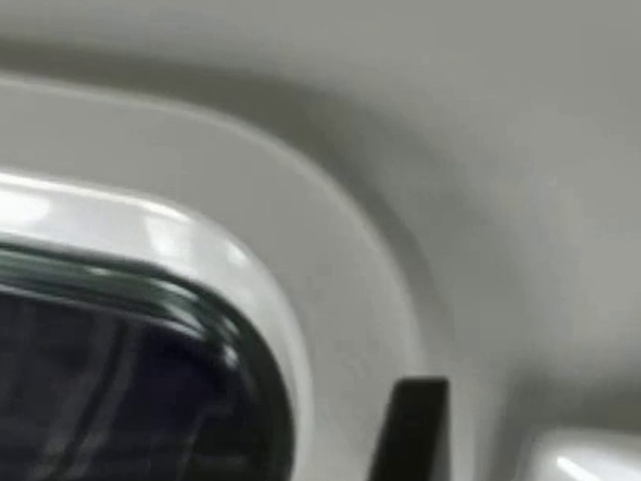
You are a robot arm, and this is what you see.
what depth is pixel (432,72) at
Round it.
roughly 27 centimeters

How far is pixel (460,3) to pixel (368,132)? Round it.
roughly 4 centimeters

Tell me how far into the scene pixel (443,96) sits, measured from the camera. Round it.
roughly 27 centimeters

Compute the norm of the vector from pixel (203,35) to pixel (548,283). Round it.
roughly 10 centimeters

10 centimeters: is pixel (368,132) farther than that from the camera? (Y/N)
Y

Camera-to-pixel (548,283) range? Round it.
roughly 24 centimeters

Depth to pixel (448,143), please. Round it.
roughly 26 centimeters

